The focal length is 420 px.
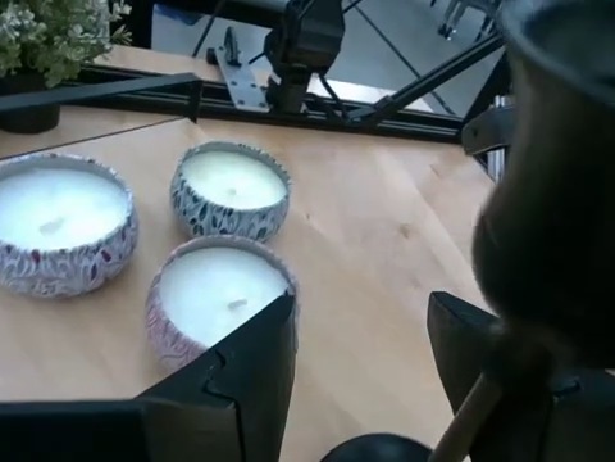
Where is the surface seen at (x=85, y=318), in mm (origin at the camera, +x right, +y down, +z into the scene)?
(-93, 37, 175)

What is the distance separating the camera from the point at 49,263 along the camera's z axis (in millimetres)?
157

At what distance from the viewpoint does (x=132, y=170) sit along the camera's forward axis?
248 millimetres

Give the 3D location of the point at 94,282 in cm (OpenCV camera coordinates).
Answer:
(-8.7, 2.1, 17.2)

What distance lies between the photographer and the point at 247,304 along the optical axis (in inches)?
6.60

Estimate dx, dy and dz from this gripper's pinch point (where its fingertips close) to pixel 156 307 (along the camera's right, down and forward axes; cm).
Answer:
(-6.9, 0.8, 4.4)

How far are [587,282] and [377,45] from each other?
156.13 inches

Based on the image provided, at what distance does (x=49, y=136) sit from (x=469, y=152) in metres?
0.437

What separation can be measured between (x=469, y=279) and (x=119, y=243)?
43.4 centimetres

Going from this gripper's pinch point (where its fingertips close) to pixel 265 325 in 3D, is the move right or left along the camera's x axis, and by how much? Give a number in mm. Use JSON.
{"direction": "left", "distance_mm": 22}

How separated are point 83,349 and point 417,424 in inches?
5.75

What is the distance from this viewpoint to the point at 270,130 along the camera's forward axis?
604 millimetres

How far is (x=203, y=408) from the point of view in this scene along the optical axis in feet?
0.156

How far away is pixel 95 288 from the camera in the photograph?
0.176 m

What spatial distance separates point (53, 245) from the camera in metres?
0.158

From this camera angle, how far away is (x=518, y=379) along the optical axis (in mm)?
65

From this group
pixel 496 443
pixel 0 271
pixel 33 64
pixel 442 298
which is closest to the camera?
pixel 496 443

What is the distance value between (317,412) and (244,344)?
0.117 m

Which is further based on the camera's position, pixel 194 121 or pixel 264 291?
pixel 194 121

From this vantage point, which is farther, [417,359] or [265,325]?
[417,359]

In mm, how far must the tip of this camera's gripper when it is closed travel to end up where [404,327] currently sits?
126

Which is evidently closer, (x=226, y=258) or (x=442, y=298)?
(x=442, y=298)

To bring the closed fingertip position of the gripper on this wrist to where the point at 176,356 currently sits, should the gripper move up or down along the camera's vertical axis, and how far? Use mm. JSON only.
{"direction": "down", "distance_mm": 25}

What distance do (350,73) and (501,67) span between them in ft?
8.004

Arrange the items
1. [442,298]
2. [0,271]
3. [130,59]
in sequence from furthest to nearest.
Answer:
[130,59], [0,271], [442,298]

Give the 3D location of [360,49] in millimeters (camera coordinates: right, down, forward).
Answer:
(440, -1496, 3416)

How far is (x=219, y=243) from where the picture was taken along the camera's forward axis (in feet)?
0.603
